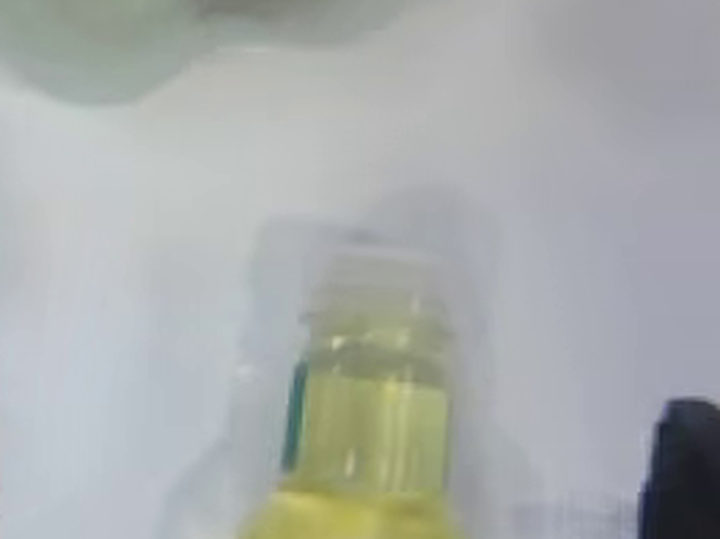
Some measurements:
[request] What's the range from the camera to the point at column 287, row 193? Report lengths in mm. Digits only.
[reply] 389
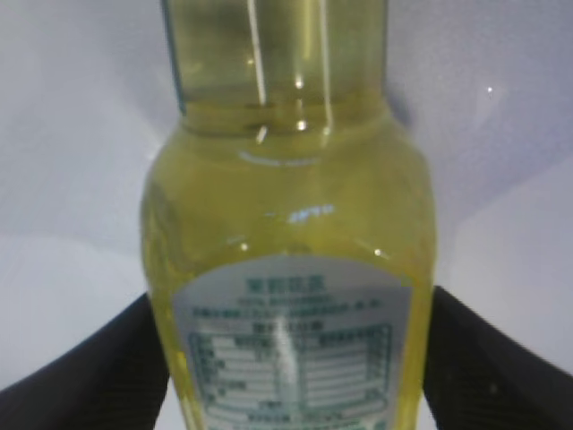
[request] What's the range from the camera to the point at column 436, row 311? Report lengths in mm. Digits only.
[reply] 103
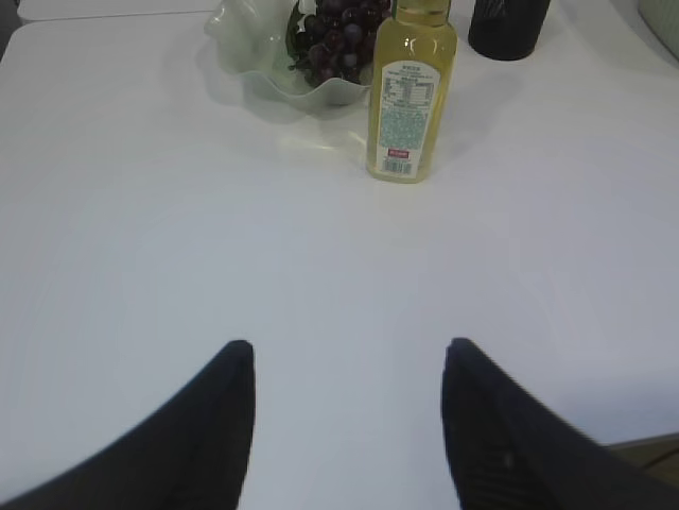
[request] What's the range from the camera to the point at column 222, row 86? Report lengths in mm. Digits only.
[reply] 553
